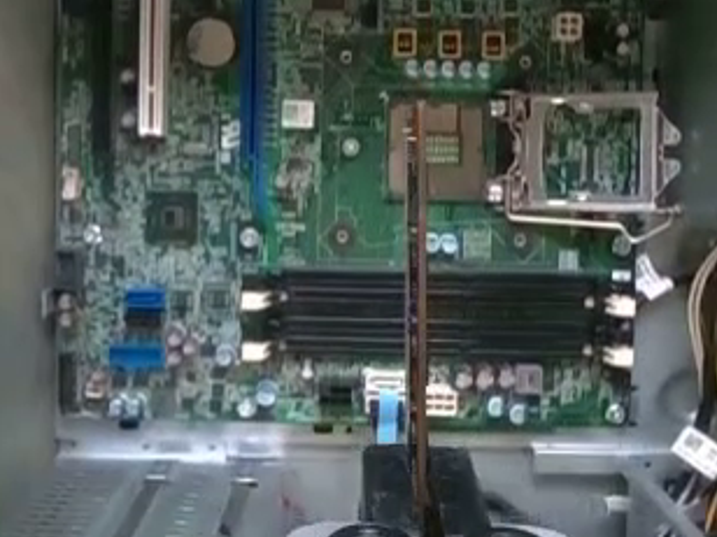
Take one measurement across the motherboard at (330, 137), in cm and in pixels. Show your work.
Physical span ≈ 24.4 cm
Edges: (59, 130), (653, 147)
Span in pixels = √((653 - 59)² + (147 - 130)²) = 594 px
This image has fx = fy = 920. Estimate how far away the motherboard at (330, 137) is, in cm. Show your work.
Depth = focal length · physical span / span in pixels = 920 · 24.4 / 594 = 37.8 cm
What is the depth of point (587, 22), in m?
0.385
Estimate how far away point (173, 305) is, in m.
0.390
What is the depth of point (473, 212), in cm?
39.0
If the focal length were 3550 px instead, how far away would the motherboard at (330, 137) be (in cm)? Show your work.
Depth = focal length · physical span / span in pixels = 3550 · 24.4 / 594 = 145.8 cm
